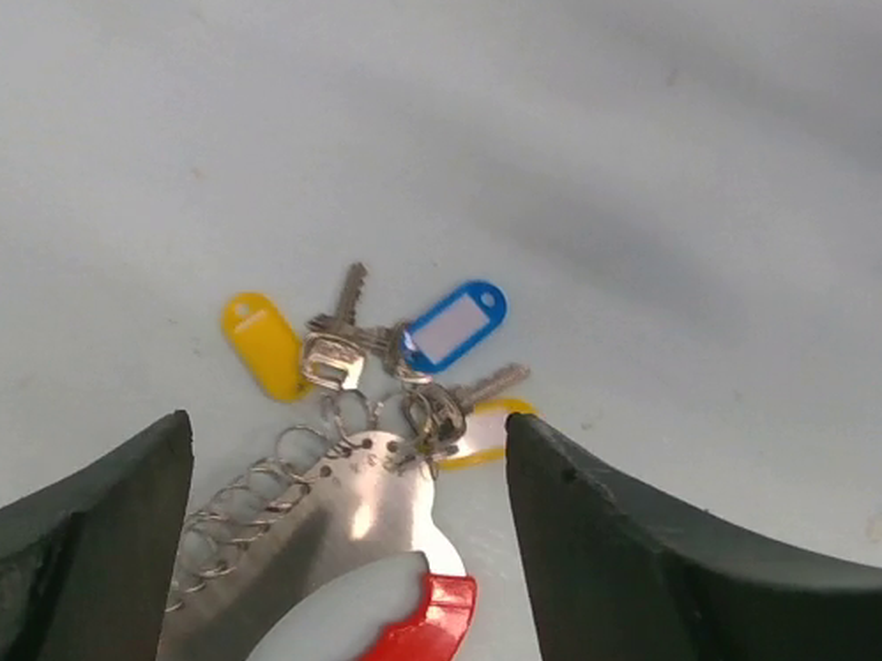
Prompt: Gripper aimed at the blue-tagged key seen at (472, 311), within 0.045 m?
Response: no

Prompt: Gripper aimed at the yellow-tagged key seen at (255, 326), within 0.05 m?
Response: no

